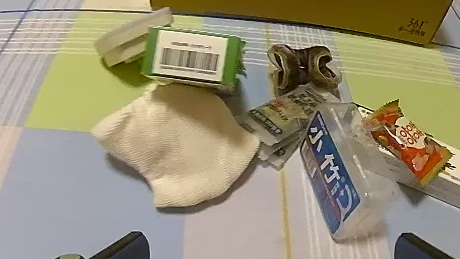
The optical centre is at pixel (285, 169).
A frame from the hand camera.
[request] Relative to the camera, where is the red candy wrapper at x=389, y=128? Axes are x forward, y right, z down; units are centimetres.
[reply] (27.9, 9.0, -1.2)
